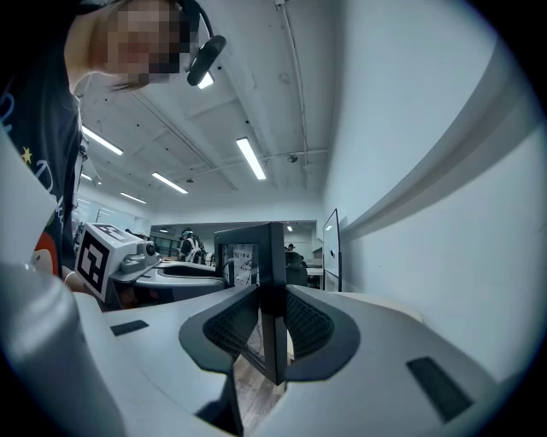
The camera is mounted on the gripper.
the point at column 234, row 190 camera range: 432 cm
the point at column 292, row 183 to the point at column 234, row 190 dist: 202 cm
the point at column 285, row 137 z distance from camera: 218 cm
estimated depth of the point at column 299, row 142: 224 cm
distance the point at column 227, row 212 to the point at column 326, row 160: 338 cm
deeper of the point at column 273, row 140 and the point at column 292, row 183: the point at column 292, row 183
